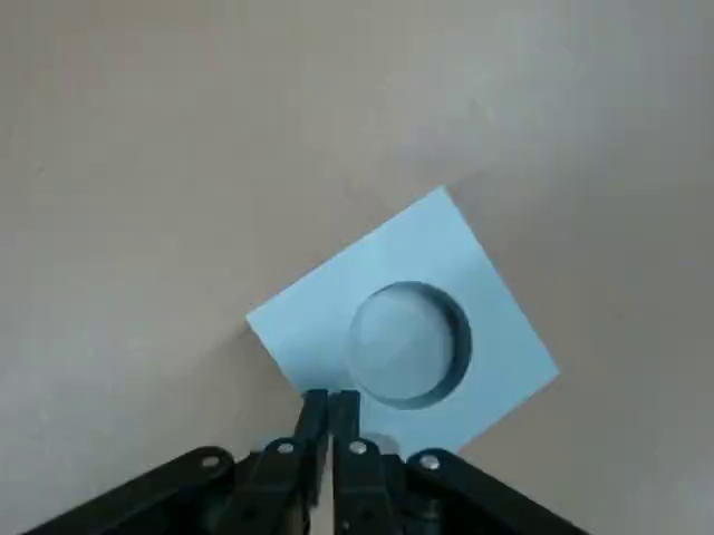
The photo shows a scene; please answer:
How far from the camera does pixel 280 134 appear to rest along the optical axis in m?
0.238

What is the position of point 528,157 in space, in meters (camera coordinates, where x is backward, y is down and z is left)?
(-0.252, -0.068, -0.099)

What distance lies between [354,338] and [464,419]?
0.054m

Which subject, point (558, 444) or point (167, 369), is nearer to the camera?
point (167, 369)

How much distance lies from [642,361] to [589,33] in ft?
0.657

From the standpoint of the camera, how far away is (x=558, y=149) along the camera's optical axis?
25.4 cm

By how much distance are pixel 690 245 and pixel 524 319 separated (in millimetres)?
171

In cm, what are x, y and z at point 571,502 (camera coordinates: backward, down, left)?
(-26.0, 13.9, -12.9)

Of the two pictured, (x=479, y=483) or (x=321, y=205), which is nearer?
(x=479, y=483)

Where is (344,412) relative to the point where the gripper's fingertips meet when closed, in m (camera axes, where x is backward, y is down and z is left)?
(0.023, -0.008, -0.004)

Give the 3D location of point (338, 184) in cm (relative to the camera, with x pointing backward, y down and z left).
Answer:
(-24.2, -5.0, 1.1)

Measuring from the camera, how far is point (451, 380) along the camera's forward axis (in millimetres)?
176

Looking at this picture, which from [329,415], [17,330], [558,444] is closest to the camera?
[329,415]

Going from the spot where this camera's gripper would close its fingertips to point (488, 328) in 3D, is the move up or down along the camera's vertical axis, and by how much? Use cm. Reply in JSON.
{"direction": "up", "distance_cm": 2.9}

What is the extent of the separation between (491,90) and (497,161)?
41mm

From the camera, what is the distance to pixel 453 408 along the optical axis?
6.63 inches

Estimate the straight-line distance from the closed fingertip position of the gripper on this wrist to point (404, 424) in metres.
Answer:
0.029

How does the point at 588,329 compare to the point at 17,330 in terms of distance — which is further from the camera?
the point at 588,329

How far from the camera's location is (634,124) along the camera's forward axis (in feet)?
0.850

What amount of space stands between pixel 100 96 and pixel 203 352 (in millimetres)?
147

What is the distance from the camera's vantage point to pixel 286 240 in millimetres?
239

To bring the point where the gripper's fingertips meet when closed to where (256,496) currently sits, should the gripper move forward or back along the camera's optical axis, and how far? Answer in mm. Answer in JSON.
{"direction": "back", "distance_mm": 73}

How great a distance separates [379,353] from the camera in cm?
17.9

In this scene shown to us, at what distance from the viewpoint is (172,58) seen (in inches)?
9.10

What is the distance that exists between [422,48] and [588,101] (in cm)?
10.5

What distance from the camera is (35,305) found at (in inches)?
8.91

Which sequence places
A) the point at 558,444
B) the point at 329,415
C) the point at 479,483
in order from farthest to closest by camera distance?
the point at 558,444 > the point at 329,415 > the point at 479,483
